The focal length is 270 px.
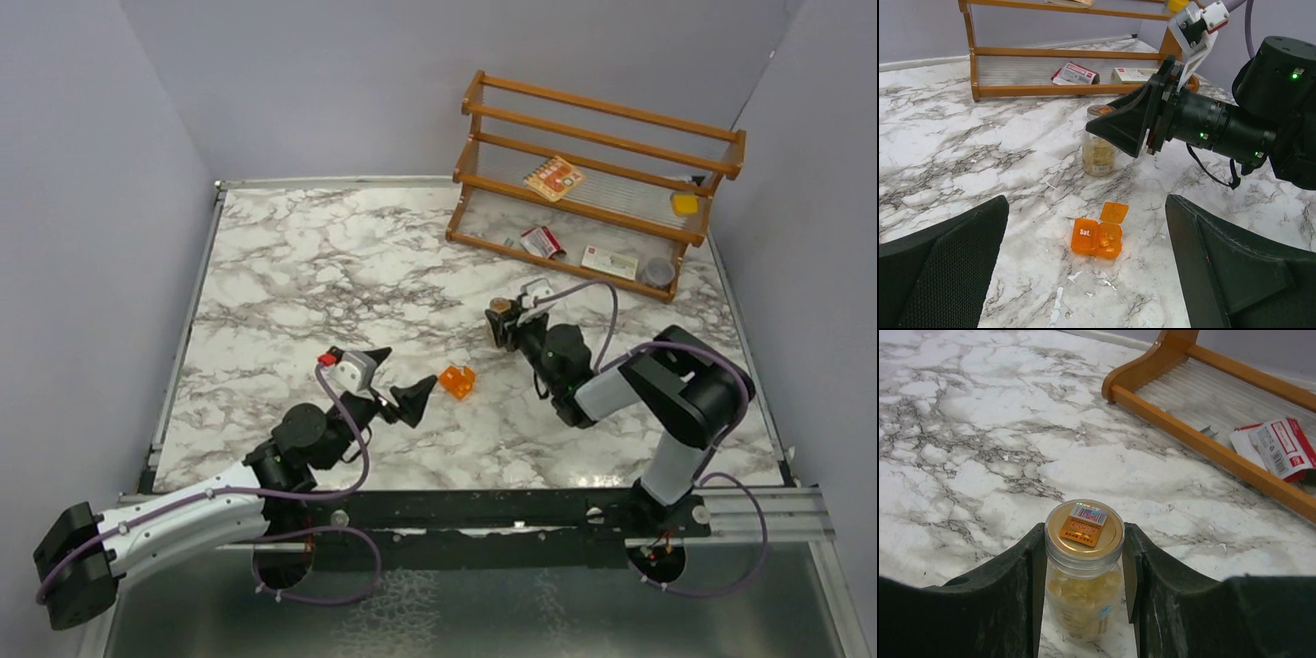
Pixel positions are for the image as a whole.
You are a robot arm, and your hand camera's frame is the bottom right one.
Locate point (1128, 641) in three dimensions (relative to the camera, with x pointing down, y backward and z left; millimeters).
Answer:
(104, -190, -21)

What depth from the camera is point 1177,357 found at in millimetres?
398

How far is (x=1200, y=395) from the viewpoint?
36.7cm

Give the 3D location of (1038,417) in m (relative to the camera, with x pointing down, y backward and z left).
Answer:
(-0.097, -0.338, 0.076)

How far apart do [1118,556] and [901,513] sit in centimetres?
23.3

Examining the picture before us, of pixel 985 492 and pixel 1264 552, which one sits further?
pixel 985 492

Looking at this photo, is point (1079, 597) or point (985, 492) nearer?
point (1079, 597)

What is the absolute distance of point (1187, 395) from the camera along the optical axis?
0.367 meters

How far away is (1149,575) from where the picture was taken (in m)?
0.082

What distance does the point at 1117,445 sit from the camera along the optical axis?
309 mm

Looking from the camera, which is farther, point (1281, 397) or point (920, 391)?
point (920, 391)

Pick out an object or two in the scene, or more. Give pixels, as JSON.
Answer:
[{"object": "clear jar", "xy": [1084, 565]}]

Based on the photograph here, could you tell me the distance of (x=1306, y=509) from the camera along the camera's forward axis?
0.231 meters

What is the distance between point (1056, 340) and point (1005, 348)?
87 millimetres

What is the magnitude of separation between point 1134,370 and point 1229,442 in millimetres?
149

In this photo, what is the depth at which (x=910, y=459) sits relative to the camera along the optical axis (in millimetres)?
293

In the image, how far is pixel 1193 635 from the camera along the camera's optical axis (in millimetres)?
54

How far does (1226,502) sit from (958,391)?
1.218 ft
